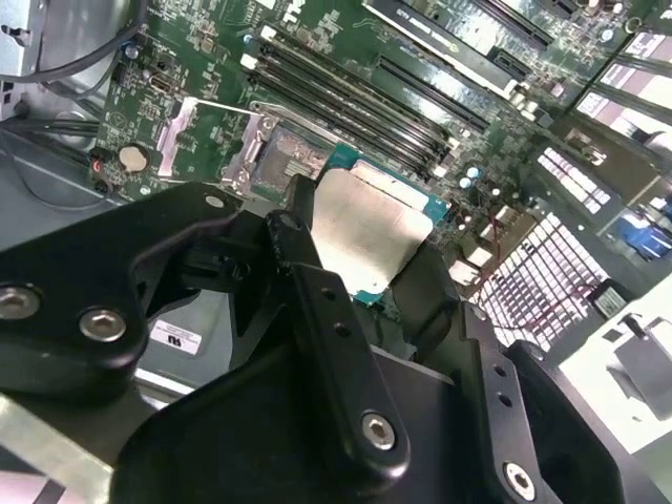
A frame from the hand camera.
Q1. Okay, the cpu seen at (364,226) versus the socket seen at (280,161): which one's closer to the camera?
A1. The cpu.

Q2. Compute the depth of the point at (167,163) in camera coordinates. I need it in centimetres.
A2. 26.8 cm.

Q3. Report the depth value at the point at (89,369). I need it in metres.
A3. 0.056 m.

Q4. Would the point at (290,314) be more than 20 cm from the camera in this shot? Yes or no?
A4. No.

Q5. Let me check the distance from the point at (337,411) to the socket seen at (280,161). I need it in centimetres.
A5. 26.6 cm.

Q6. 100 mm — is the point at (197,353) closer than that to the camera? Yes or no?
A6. No.

